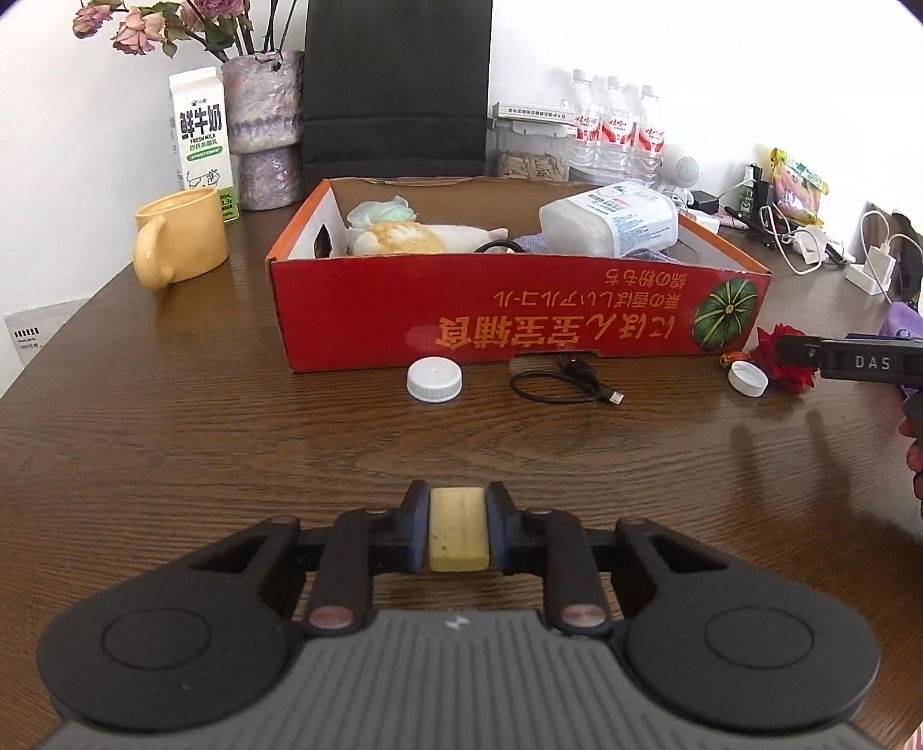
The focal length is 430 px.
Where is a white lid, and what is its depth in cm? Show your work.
Pixel: (434, 378)
Edge pixels: (406, 379), (461, 379)
Size in pixels = 461 - 406 = 55 px
Real size ≈ 2.9 cm
Depth = focal length × real size / size in pixels = 430 × 2.9 / 55 = 22.7 cm
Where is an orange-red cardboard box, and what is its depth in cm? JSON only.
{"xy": [373, 311], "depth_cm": 22.1}
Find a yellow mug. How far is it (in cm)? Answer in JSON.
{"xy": [180, 240], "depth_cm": 33.0}
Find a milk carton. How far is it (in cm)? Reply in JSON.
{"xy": [197, 92], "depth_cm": 38.4}
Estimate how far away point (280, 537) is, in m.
0.085
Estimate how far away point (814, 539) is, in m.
0.153
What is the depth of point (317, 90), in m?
0.460
